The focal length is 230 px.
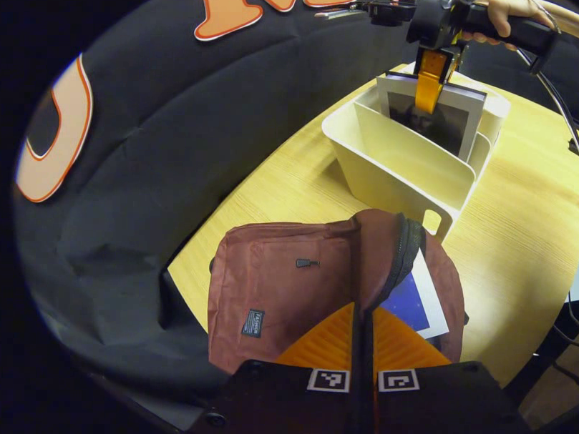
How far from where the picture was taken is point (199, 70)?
0.292 metres

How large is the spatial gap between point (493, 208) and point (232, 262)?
49.3 centimetres

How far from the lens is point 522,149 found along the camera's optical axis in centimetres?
31.7

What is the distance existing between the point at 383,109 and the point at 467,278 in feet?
1.192

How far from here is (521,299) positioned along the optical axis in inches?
8.30

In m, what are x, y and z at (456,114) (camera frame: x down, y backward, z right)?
(-0.163, -0.219, 0.212)

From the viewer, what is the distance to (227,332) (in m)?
0.306

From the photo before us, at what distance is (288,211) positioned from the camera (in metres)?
0.503

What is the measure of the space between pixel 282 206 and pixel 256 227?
0.506 ft

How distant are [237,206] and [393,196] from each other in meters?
0.382

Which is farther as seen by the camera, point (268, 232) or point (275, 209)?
point (275, 209)

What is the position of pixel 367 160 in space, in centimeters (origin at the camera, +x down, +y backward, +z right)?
(-8.7, -28.4, 10.1)

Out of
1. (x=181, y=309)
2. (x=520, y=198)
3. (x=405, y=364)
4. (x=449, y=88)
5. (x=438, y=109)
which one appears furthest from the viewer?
(x=181, y=309)

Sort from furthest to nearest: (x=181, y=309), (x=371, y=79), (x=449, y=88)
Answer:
(x=371, y=79)
(x=181, y=309)
(x=449, y=88)

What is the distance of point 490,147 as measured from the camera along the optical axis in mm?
246

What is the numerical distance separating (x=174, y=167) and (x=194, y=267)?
28.3 centimetres

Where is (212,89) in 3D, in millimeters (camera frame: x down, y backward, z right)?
(-253, -339, -158)

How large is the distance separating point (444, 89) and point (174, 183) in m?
0.496

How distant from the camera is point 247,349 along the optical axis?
0.284 meters

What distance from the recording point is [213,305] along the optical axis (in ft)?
1.099

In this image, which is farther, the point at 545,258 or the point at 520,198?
the point at 520,198

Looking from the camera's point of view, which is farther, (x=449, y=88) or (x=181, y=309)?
(x=181, y=309)

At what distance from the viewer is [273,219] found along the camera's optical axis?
1.668 ft
